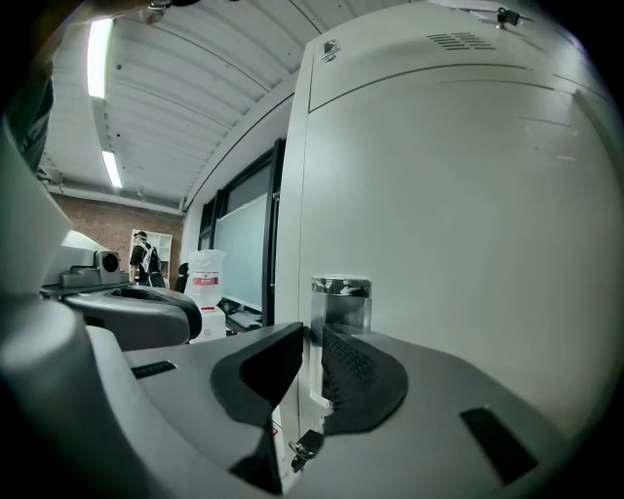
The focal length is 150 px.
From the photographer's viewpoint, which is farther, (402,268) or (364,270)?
(364,270)

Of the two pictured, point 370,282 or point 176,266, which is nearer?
point 370,282

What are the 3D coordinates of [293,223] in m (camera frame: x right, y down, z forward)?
(-0.016, -0.021, 0.120)

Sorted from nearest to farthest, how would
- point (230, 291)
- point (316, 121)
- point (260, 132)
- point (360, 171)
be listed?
point (360, 171)
point (316, 121)
point (260, 132)
point (230, 291)

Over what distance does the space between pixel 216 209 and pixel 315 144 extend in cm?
280.8

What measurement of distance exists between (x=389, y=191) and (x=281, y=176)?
1.439 meters

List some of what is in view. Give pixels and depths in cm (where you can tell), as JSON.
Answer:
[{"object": "key", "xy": [301, 448]}, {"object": "metal handle", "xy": [341, 303], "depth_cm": 10.0}]

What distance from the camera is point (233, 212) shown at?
1.916m

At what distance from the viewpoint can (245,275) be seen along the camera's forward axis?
1.530 m

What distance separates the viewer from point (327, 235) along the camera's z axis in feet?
0.331

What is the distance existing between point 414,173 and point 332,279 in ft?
0.284

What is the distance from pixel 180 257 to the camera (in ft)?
9.166

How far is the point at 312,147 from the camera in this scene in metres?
0.119

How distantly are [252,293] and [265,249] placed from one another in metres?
0.556

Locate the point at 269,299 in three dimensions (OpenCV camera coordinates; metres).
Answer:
(-0.355, 0.413, 1.140)

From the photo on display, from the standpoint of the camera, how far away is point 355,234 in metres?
0.089

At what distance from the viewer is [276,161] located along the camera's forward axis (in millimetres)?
1294

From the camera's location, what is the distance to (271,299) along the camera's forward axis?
115.2 centimetres
